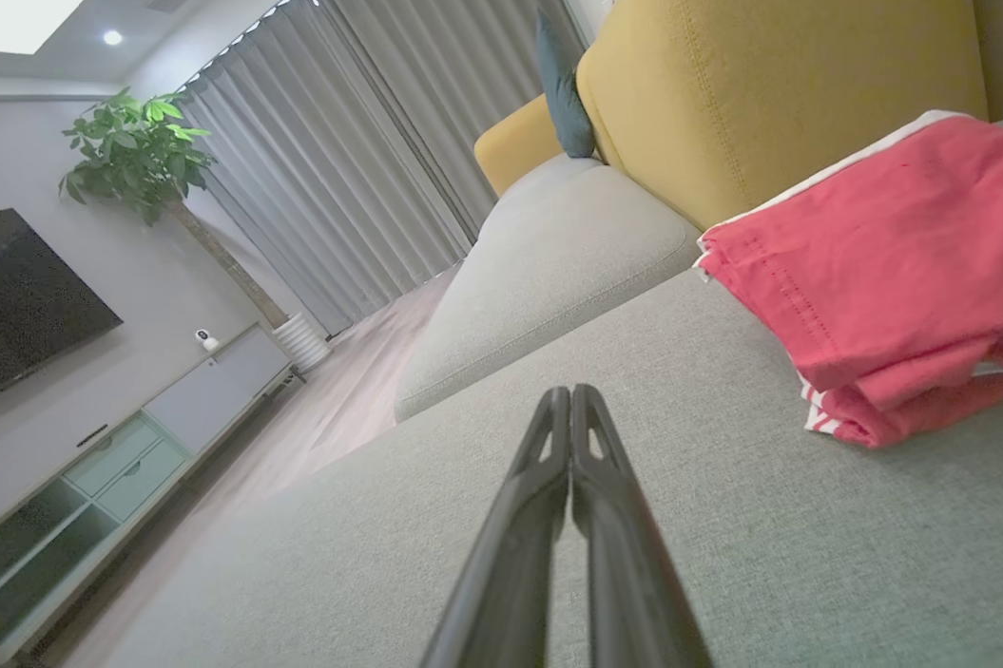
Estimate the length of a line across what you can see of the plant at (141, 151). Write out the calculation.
Real size ≈ 80.2 cm
Edges: (73, 199), (185, 121)
Size in pixels = √((185 − 73)² + (199 − 121)²) = 136 px
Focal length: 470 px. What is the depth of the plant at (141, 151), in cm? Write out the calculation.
Depth = focal length × real size ÷ size in pixels = 470 × 80.2 ÷ 136 = 277.2 cm
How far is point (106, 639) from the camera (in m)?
1.450
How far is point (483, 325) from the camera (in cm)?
72.7
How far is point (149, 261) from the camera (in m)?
2.749
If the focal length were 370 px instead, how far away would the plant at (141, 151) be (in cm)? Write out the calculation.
Depth = focal length × real size ÷ size in pixels = 370 × 80.2 ÷ 136 = 218.2 cm
